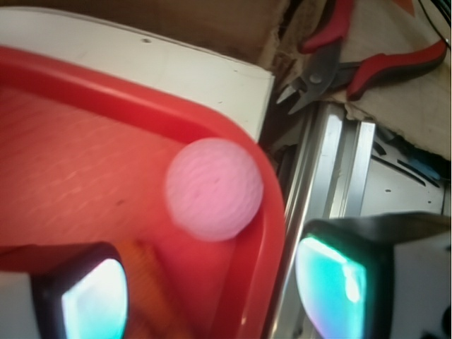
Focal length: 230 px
What's the camera depth reading for the ball? Answer in a sentence. It's roughly 0.087 m from the lens.
Does the ball fit in 0.1 m of space side to side? Yes.
